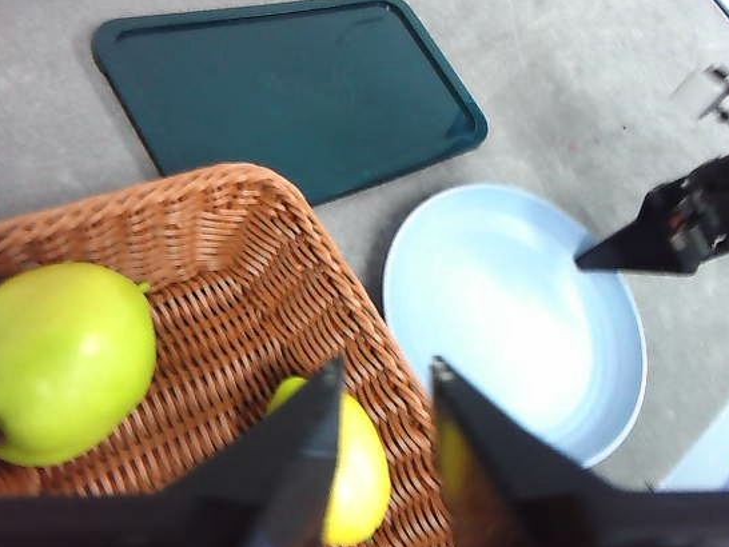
Q1. From the camera's view, which side of the gripper is the green apple not on, left or right?
Options: left | right
A1. right

Q2. Scrolling through this picture from its lower end, which of the green apple or the lemon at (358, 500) do you come across first?
Options: the green apple | the lemon
A2. the lemon

Q3. A person faces the camera. To push the green apple toward the lemon, which way should they slide it, their right or left?
Options: right | left
A3. left

Q4. Suppose a camera move to centre the plate at (486, 290) is too large. Which side of centre will the plate at (486, 290) end up on, right or left?
Options: left | right
A4. left

Q5. If I flick the plate at (486, 290) sideways toward whichever left-or-right border of the image is closest, does it go left or right?
Options: right | left
A5. right

